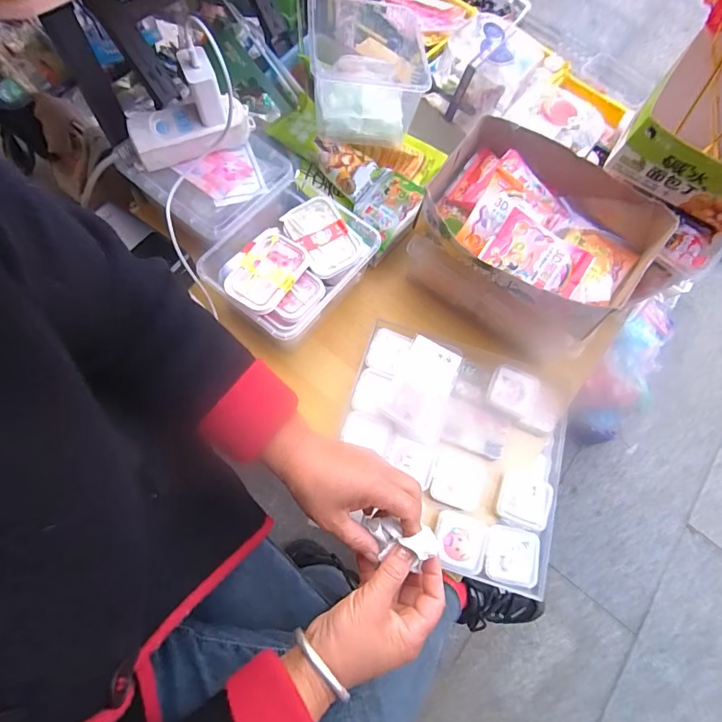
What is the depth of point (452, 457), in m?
0.449
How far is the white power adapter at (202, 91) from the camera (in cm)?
43.2
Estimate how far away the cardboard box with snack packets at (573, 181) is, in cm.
48.0
